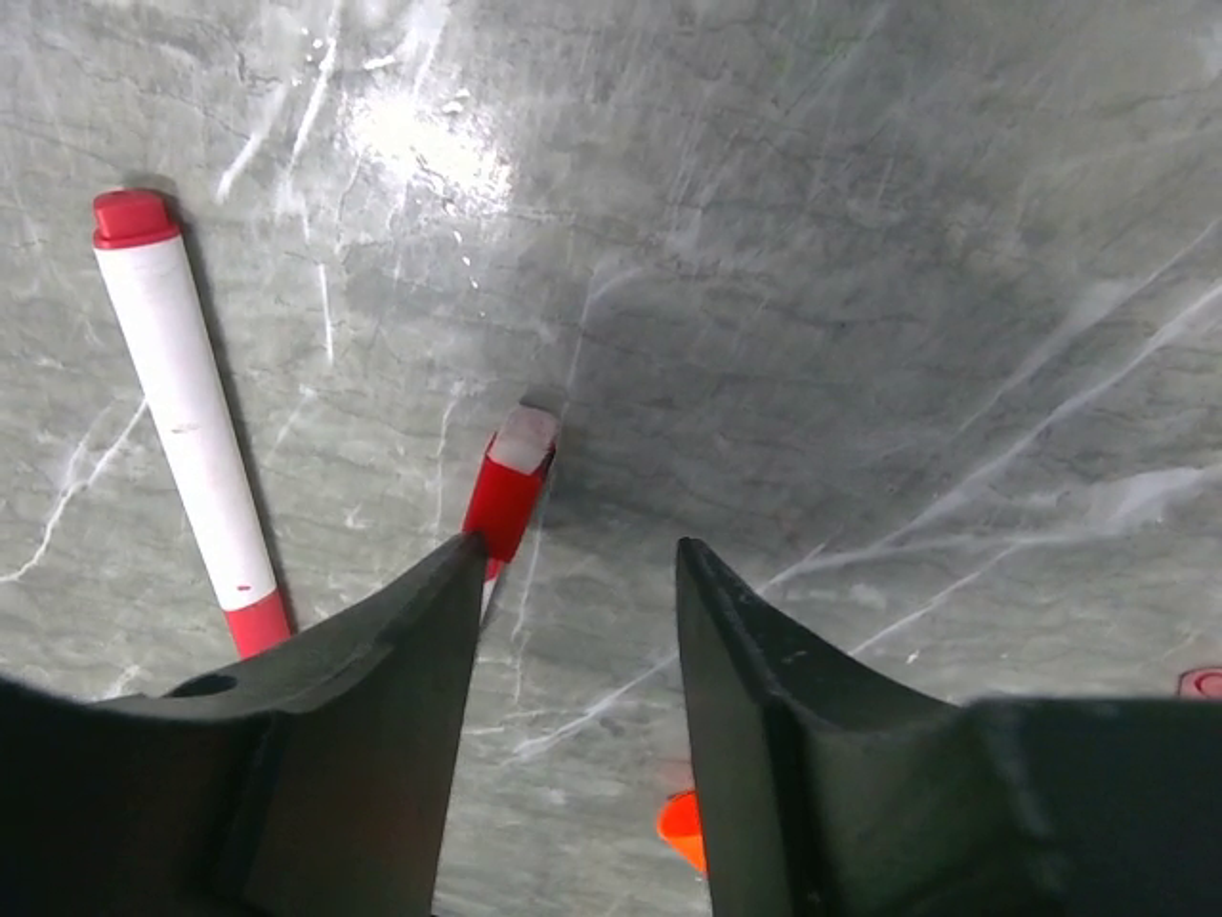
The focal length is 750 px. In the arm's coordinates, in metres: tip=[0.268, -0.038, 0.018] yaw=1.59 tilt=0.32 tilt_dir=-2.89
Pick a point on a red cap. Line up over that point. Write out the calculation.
Red cap: pixel (510, 493)
Going straight down, the gripper lands at: (585, 514)
Offset right in the picture ≈ -0.014 m
Offset up in the picture ≈ 0.013 m
Picture right, in the arm's axes = (cos(yaw), sin(yaw)) = (cos(1.59), sin(1.59)) = (-0.019, 1.000)
Picture up, in the arm's axes = (-sin(yaw), cos(yaw)) = (-1.000, -0.019)
Move = offset right * picture right + offset up * picture up = -0.014 * (-0.019, 1.000) + 0.013 * (-1.000, -0.019) = (-0.013, -0.014) m
New position = tip + move = (0.268, -0.038) + (-0.013, -0.014) = (0.255, -0.052) m
Distance to move = sqrt((-0.013)^2 + (-0.014)^2) = 0.019 m
Lined up to begin with (within 0.02 m)? 0.019 < 0.02, so yes
